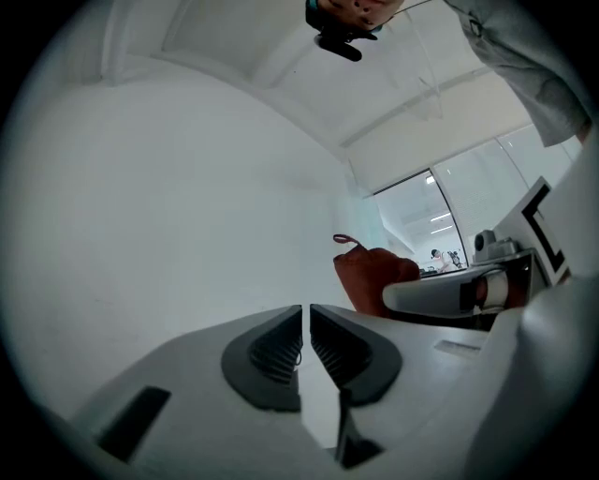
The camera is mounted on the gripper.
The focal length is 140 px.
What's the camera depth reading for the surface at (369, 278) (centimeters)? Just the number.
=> 13
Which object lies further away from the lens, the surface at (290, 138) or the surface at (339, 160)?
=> surface at (339, 160)
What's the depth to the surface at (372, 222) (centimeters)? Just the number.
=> 169
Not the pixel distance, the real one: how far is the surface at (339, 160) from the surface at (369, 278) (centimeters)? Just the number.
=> 183
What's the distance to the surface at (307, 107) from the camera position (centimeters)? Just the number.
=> 161
